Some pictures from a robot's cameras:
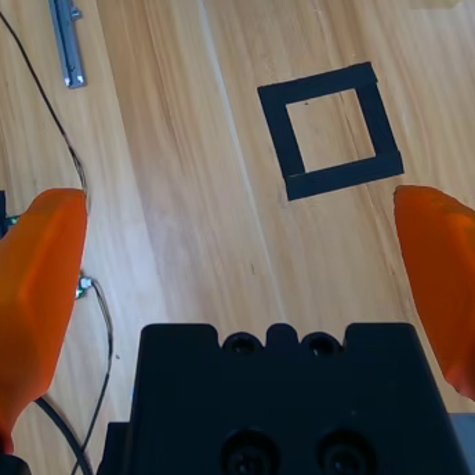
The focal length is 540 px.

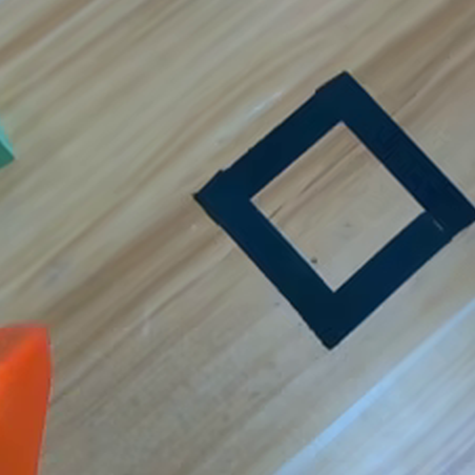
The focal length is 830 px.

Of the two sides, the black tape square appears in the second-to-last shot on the right.
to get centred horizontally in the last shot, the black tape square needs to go left.
